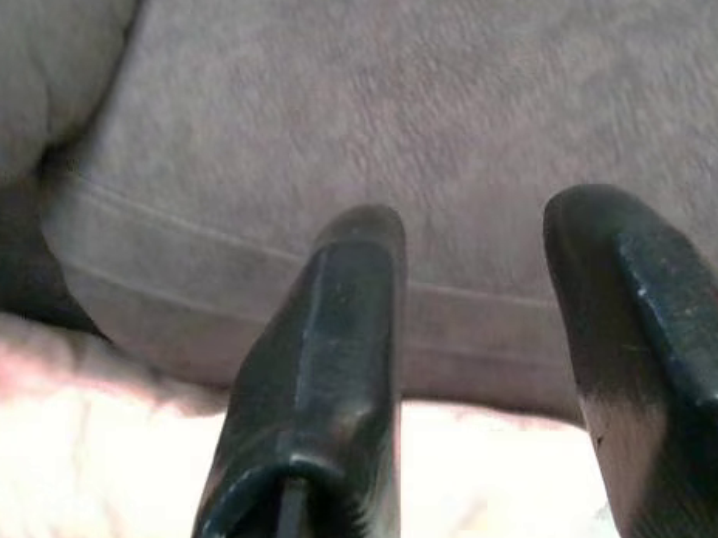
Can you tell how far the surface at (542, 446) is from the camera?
29.7 cm or so.

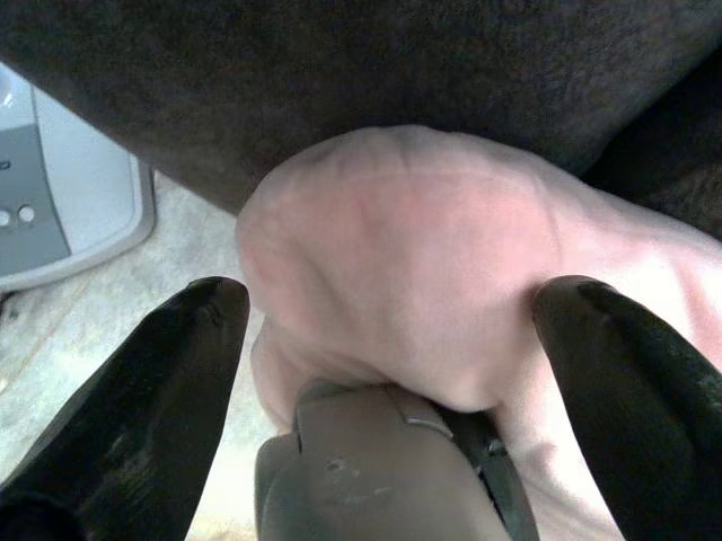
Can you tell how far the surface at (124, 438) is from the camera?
5.6 cm or so.

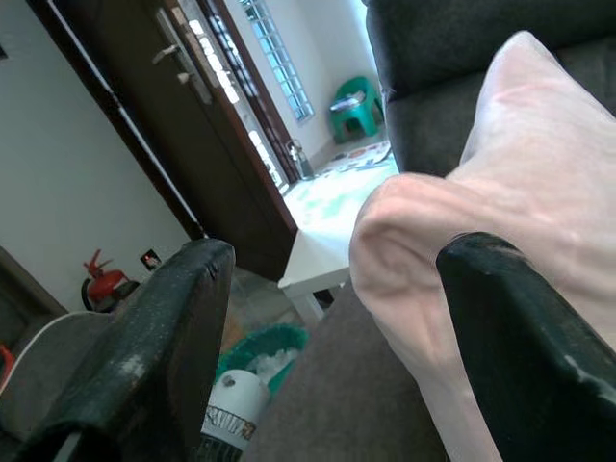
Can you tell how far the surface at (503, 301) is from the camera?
7.1 cm or so.

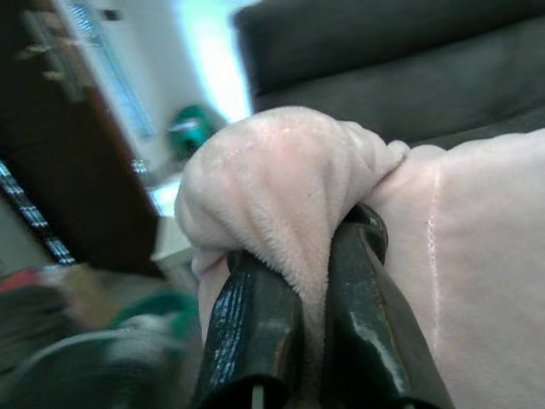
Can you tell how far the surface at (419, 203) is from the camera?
11.0 cm or so.

